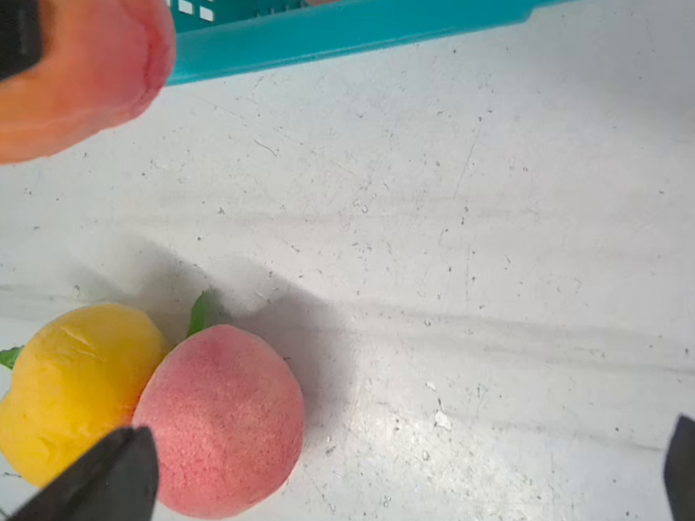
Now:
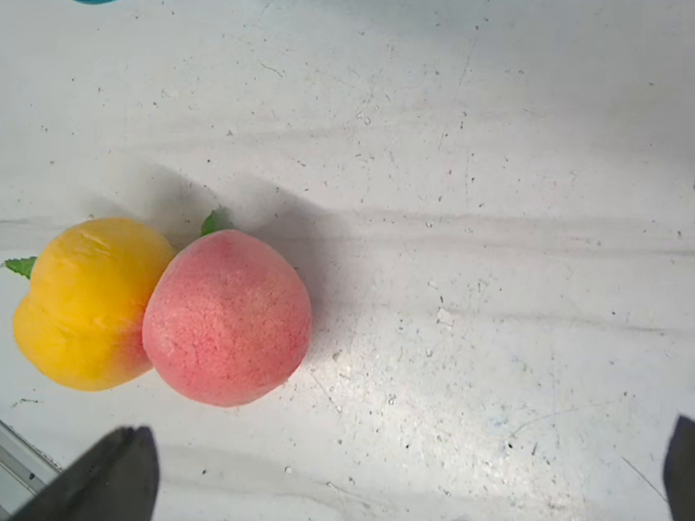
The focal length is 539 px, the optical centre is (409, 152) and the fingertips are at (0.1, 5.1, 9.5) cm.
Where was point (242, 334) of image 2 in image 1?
[232, 453]
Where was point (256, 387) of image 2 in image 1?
[246, 503]
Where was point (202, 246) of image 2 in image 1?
[192, 351]
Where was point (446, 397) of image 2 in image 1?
[442, 503]
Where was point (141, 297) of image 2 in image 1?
[128, 401]
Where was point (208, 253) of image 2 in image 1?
[198, 361]
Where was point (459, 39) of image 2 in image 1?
[461, 130]
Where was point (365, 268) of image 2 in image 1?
[361, 363]
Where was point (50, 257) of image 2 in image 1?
[32, 358]
